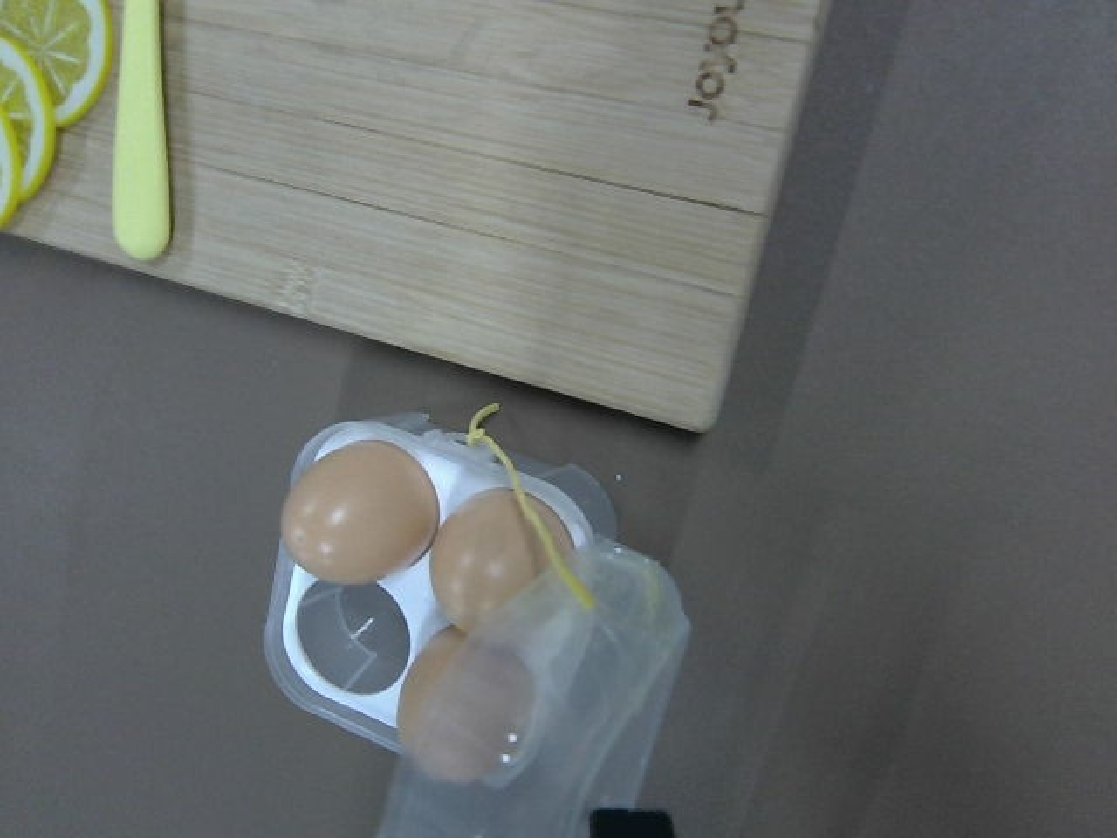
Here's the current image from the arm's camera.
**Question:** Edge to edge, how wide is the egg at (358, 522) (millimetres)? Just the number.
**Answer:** 47

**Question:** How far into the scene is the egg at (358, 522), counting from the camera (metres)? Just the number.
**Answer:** 0.236

